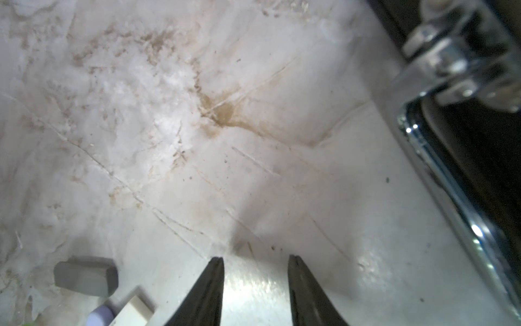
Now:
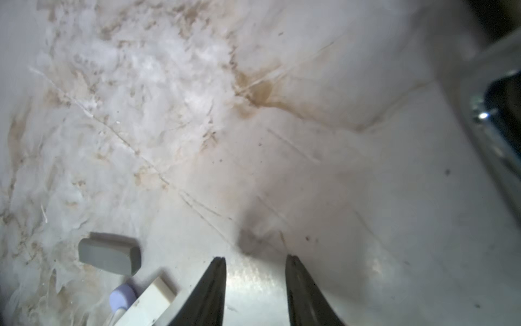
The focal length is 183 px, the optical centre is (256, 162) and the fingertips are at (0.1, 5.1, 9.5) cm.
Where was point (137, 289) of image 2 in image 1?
[115, 309]
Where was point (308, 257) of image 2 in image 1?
[276, 265]
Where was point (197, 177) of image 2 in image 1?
[169, 195]
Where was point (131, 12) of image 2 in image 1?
[101, 40]
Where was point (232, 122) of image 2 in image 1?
[199, 141]
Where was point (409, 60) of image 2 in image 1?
[349, 83]
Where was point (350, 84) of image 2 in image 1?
[301, 104]
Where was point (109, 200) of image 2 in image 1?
[85, 221]
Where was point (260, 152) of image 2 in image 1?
[226, 168]
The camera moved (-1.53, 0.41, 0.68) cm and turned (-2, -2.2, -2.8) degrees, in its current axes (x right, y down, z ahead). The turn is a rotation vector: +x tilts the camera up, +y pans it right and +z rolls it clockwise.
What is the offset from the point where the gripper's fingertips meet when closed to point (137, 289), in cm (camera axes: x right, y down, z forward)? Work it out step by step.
Same point in image 1: (115, 309)
Lens distortion: small
Without the rotation = (115, 309) rotated by (2, 2.2, 2.8) degrees = (123, 288)
Shift in x = 123 - 137 = -14 px
Pixels from centre = 123 - 256 = -133 px
Depth = (focal length * move right - pixels from centre * move ahead) / shift = (183 * (-1.53) - (-133) * 0.68) / (-14) = (-279.99 - (-90.44)) / (-14) = -189.55 / (-14) = 13.5 cm
Right of the camera ≈ -8.8 cm
Down from the camera ≈ 8.7 cm
From the fingertips = (right, down, depth) - fingertips = (-8.8, 8.7, 13.5) - (0.1, 5.1, 9.5) = (-8.9, 3.6, 4.0) cm
If I closed now, would that point be between the fingertips? no
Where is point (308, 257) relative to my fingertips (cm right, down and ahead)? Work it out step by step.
Same point in image 1: (276, 265)
Lens distortion: small
Without the rotation = (276, 265) rotated by (2, 2.2, 2.8) degrees = (278, 258)
Shift in x = 278 - 308 = -30 px
Pixels from centre = 278 - 256 = 22 px
Depth = (focal length * move right - pixels from centre * move ahead) / shift = (183 * (-1.53) - 22 * 0.68) / (-30) = (-279.99 - 14.96) / (-30) = -294.95 / (-30) = 9.8 cm
Right of the camera ≈ 2.8 cm
Down from the camera ≈ 4.8 cm
From the fingertips = (right, down, depth) - fingertips = (2.8, 4.8, 9.8) - (0.1, 5.1, 9.5) = (2.7, -0.3, 0.3) cm
If I closed now, would that point be between the fingertips? maybe
